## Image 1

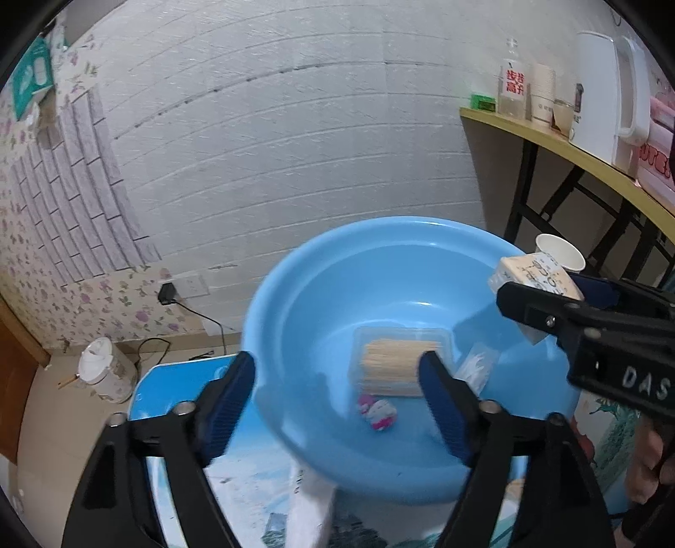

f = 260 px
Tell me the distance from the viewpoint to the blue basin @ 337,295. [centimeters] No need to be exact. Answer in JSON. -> {"value_cm": 26}
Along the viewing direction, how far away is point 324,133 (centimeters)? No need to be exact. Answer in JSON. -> {"value_cm": 52}
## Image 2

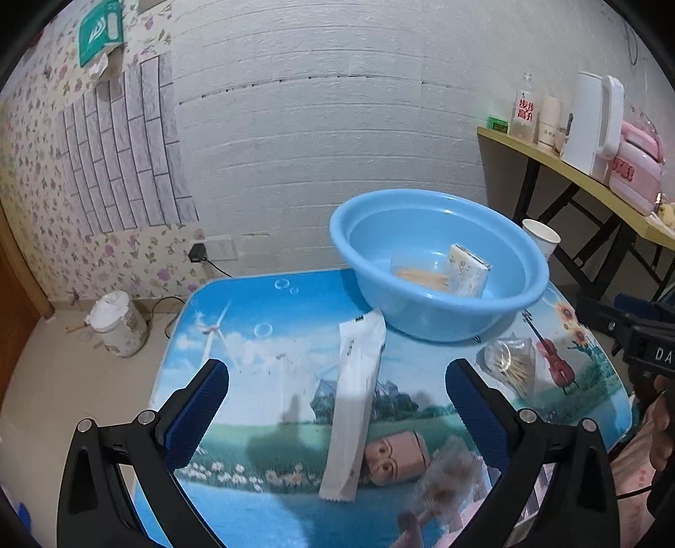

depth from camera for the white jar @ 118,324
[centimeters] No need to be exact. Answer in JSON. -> {"value_cm": 74}
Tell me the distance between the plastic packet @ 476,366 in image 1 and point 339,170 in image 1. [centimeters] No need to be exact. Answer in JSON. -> {"value_cm": 54}
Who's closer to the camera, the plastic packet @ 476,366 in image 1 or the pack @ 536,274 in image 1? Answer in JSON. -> {"value": "pack"}
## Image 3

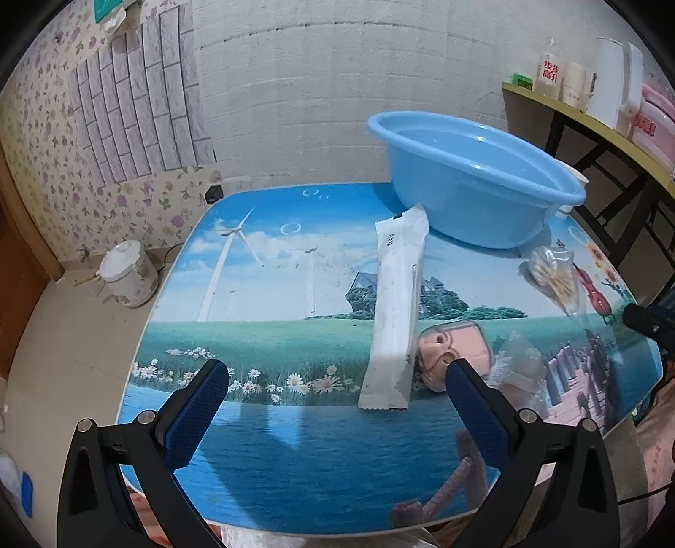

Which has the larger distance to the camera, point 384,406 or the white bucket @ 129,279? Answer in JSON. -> {"value": "white bucket @ 129,279"}
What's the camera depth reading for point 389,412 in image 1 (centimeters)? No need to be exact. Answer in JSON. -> {"value_cm": 19}
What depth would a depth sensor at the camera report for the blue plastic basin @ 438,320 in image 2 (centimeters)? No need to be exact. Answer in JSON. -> {"value_cm": 22}
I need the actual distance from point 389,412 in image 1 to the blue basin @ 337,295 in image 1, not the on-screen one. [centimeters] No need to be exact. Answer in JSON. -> {"value_cm": 13}
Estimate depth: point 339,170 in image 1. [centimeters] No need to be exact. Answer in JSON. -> {"value_cm": 59}
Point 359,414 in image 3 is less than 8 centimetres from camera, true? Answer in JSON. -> {"value": false}
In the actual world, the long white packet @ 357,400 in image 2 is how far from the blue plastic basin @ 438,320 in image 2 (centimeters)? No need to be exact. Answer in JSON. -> {"value_cm": 10}
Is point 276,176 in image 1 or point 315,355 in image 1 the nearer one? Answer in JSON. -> {"value": "point 315,355 in image 1"}
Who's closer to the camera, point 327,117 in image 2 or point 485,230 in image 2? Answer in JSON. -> {"value": "point 485,230 in image 2"}
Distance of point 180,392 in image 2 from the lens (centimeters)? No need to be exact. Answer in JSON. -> {"value_cm": 7}
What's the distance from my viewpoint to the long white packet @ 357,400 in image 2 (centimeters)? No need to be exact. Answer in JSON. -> {"value_cm": 20}
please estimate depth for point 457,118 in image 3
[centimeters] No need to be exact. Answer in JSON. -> {"value_cm": 30}
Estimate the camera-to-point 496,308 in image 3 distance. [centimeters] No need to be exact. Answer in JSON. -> {"value_cm": 18}
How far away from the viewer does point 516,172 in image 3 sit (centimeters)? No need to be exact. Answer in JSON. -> {"value_cm": 28}
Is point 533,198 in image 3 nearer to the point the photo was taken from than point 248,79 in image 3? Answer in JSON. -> {"value": true}
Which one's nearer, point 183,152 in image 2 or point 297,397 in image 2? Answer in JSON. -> {"value": "point 297,397 in image 2"}
